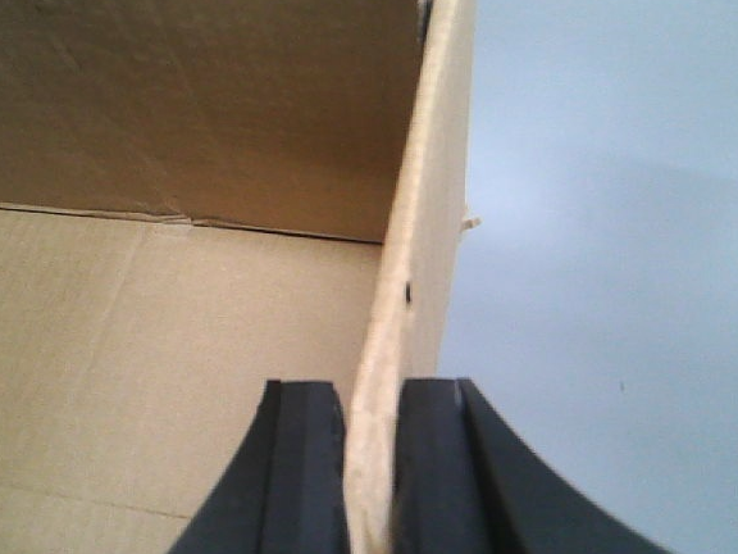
lens-to-pixel x=188, y=378 distance: 31.6 centimetres
pixel x=385, y=164 distance from viewpoint: 27.7 centimetres
depth reading for pixel x=247, y=227: 34.3 centimetres
range delta pixel x=402, y=117 minus pixel x=338, y=17: 5.6 centimetres
pixel x=110, y=36 or pixel x=85, y=459 in front: pixel x=110, y=36
d(pixel x=85, y=459, pixel x=247, y=227): 13.8 centimetres
